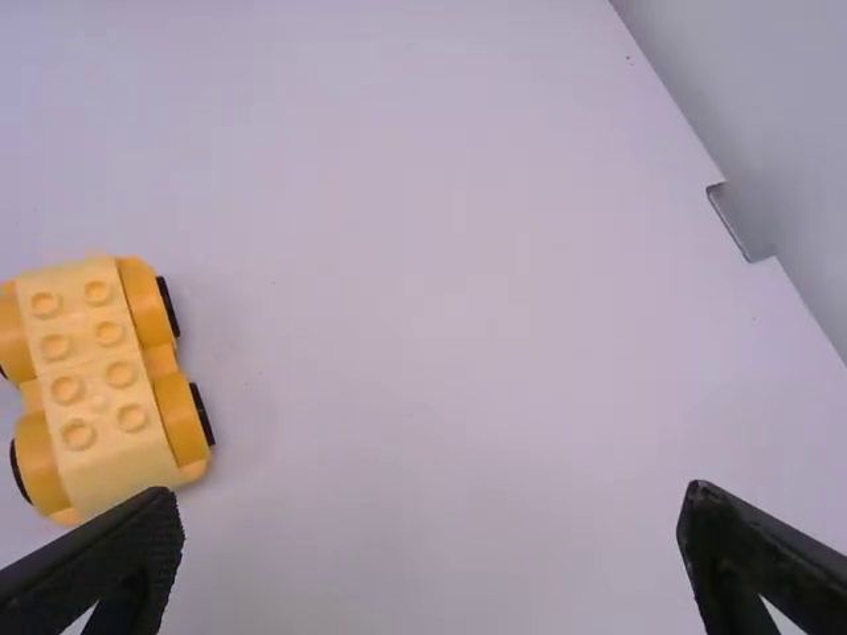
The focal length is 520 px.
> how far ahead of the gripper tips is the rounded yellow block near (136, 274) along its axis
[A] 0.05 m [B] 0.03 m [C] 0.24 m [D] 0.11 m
[D]
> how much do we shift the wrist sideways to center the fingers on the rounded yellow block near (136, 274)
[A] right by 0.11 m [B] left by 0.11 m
[B]
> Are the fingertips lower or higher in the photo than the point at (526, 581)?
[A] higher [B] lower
[A]
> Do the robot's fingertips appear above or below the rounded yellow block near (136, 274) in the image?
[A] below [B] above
[A]
